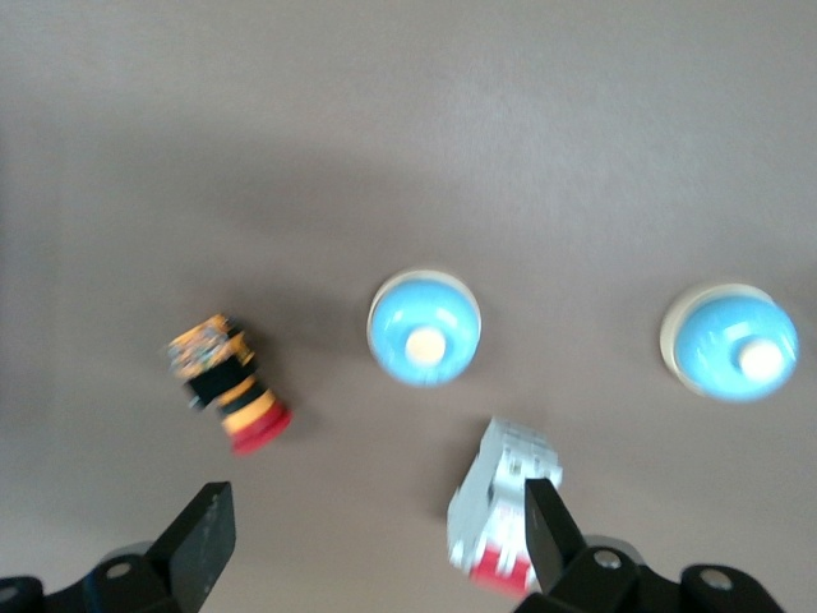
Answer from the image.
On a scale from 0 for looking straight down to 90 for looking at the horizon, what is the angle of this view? 16°
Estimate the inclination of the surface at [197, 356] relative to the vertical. 80°
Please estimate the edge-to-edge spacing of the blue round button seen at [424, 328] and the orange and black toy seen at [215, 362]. 6.4 cm
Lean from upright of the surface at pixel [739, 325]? 52°
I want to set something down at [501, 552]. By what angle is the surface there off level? 13°
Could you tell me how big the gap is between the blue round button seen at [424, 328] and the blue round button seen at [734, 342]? 10.8 cm
